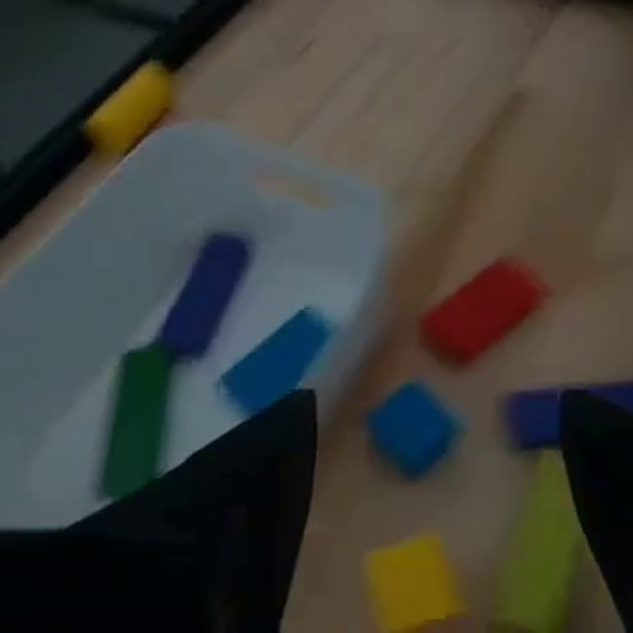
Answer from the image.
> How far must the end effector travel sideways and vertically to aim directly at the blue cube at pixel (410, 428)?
0.3 cm left, then 7.2 cm down
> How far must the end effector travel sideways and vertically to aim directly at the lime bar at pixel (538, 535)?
4.9 cm right, then 10.7 cm down
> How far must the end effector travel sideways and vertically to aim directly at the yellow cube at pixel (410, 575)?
0.4 cm left, then 11.0 cm down
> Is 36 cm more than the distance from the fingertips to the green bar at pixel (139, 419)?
yep
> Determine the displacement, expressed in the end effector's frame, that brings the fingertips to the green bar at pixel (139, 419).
13.3 cm left, then 8.2 cm down, then 14.4 cm forward
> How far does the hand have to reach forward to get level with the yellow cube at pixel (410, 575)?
7.4 cm
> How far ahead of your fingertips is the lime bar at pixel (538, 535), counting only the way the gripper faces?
9.3 cm
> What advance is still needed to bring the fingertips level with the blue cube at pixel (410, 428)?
12.1 cm
